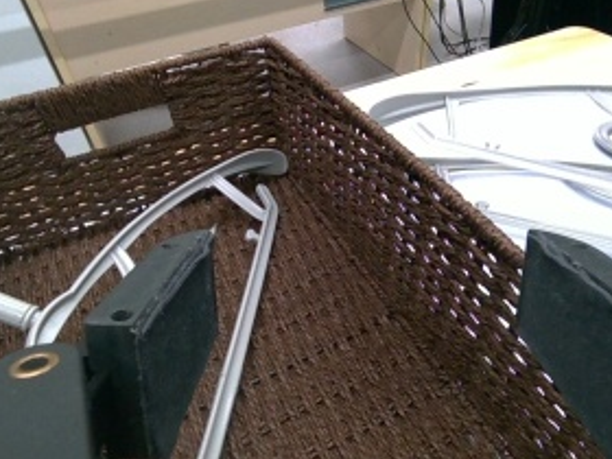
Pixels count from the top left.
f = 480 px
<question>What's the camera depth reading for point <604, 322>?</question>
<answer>7.6 centimeters</answer>
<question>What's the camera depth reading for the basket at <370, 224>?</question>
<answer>28.8 centimeters</answer>
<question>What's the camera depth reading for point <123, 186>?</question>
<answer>37.0 centimeters</answer>
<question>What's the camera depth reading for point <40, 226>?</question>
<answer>35.9 centimeters</answer>
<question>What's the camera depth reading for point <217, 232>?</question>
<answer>36.7 centimeters</answer>
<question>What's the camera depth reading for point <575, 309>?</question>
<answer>8.3 centimeters</answer>
